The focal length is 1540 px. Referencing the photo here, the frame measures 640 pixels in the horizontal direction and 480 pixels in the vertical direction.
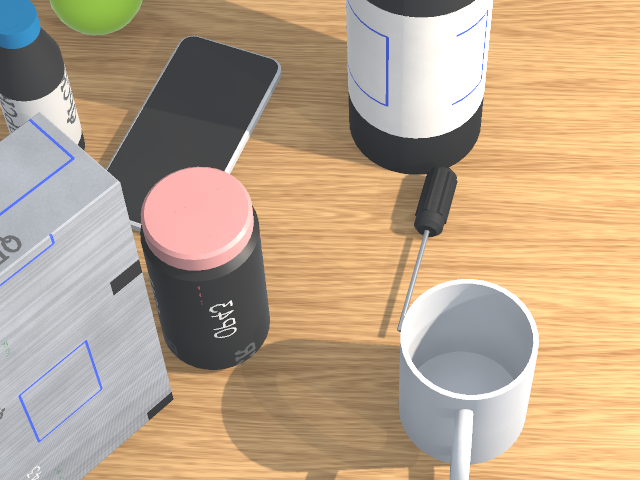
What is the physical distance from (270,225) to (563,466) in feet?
0.793

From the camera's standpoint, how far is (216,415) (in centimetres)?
91.2

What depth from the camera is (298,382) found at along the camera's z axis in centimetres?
92.2

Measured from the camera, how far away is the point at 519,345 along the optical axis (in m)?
0.878

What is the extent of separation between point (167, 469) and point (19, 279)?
0.722 feet

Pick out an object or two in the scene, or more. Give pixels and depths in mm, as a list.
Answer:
- jar [206,267]: 829 mm
- phone [193,116]: 1022 mm

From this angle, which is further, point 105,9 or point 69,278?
point 105,9

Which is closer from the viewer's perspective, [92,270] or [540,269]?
[92,270]

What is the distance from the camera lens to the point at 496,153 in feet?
3.309

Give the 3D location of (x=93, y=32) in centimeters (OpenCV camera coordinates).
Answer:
(-15.5, -14.2, 105.0)

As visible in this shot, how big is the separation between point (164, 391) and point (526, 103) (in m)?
0.319

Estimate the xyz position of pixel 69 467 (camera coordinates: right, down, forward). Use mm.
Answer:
(-142, 129, 871)

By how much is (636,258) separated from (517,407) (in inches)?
6.40

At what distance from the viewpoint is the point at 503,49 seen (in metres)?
1.055

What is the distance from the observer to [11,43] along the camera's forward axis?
90.9 cm

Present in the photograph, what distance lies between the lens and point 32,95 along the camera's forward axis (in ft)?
3.083

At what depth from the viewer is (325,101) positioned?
103.6 centimetres

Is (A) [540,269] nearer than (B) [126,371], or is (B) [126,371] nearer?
(B) [126,371]
